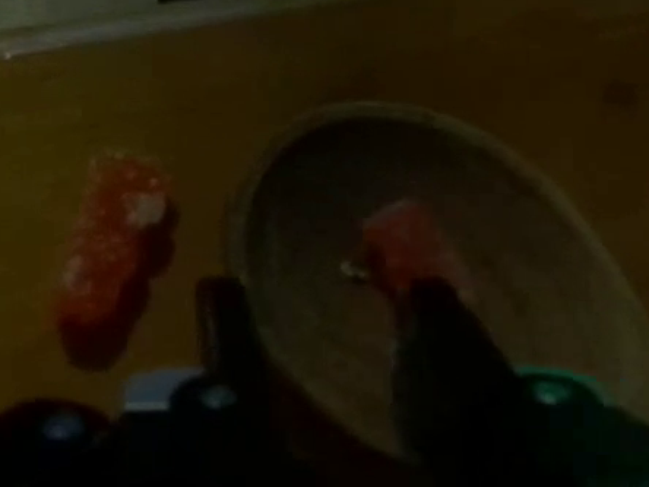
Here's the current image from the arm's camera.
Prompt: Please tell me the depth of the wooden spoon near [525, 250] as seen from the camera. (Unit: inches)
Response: That's 7.7 inches.

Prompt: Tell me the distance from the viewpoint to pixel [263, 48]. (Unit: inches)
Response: That's 7.7 inches.

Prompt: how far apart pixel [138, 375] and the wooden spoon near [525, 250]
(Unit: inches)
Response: About 2.8 inches apart.

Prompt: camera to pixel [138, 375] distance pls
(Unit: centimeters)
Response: Around 17.4 centimeters.

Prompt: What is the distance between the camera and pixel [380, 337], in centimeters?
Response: Roughly 19.1 centimeters.

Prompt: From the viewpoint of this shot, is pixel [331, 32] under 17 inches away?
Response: Yes.

